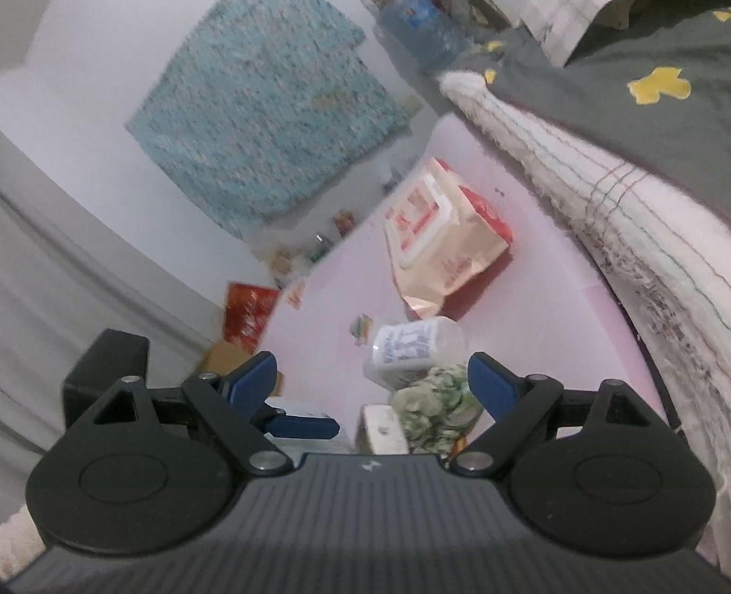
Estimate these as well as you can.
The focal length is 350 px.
Which one is more in the foreground, the spot at pixel (538, 118) or the teal patterned cloth located at (268, 114)?
spot at pixel (538, 118)

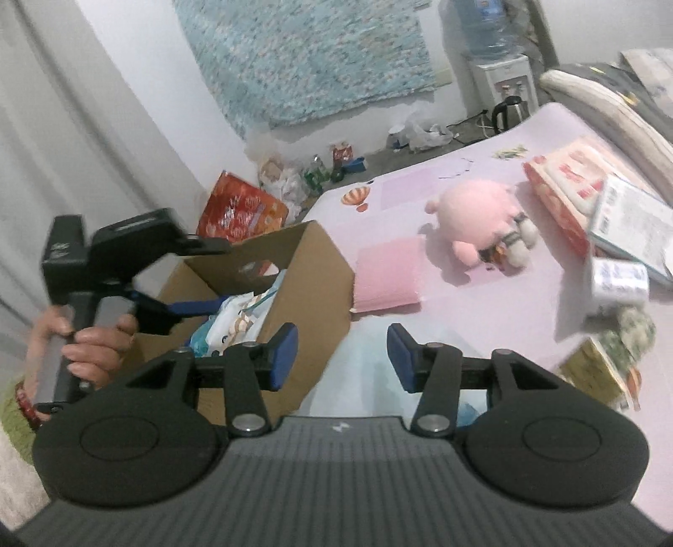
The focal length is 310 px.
Which one is more in the foreground, the folded pink cloth located at (387, 274) or the box located at (316, 269)?
box

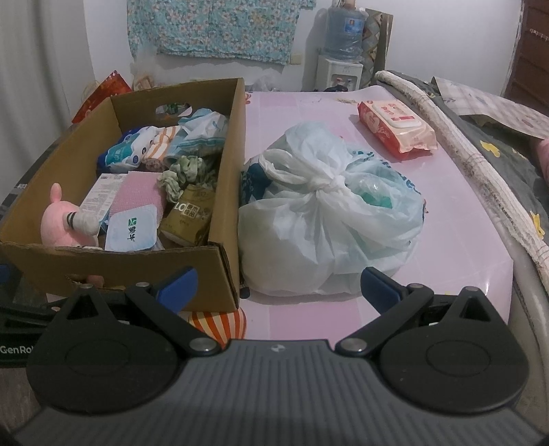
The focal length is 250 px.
Which one is more in the foreground, the spot at pixel (327, 182) or the spot at pixel (111, 319)?
spot at pixel (111, 319)

